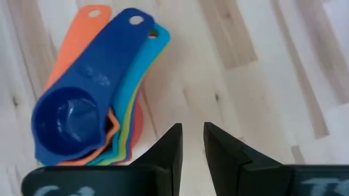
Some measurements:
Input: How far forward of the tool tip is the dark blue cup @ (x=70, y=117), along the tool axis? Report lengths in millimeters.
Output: 29mm
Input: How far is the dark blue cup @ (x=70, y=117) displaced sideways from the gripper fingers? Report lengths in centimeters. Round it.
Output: left by 9cm
